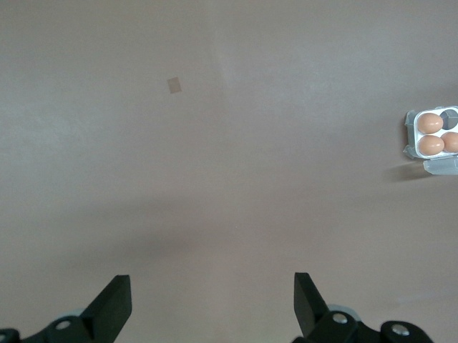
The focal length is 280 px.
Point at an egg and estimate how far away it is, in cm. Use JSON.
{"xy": [430, 123], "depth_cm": 54.7}
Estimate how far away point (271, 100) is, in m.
0.58
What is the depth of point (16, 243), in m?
0.61
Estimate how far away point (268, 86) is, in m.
0.57
